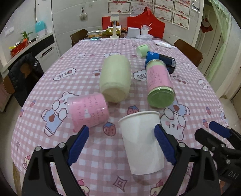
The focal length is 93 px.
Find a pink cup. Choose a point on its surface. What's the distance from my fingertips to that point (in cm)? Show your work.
Where the fingertips would meet: at (121, 125), depth ≈ 13.1 cm
Pink cup: at (89, 111), depth ≈ 14.6 cm
Ahead = object depth − fingertip depth = 14.6 − 13.1 = 1.5 cm
Right of the fingertips ≈ -5.3 cm
Down from the fingertips ≈ -1.9 cm
Straight-line distance = √(ahead² + right² + down²) = √(1.5² + (-5.3)² + (-1.9)²) = 5.8 cm
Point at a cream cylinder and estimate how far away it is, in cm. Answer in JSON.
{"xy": [115, 78], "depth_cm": 18.0}
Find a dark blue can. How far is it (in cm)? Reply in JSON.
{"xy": [166, 59], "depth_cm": 27.1}
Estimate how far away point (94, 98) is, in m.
0.16
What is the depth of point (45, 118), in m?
0.18
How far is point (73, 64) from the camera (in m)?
0.34
